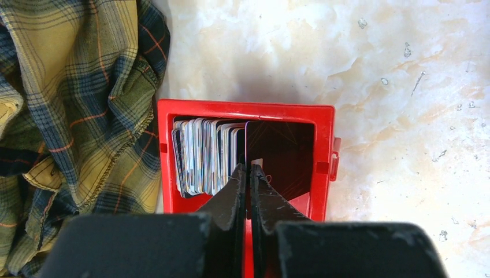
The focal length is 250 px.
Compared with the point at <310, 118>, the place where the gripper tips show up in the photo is lower.
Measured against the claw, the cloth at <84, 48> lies left.
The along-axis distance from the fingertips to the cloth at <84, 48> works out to 10.6 centimeters.
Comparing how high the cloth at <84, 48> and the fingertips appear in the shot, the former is higher.
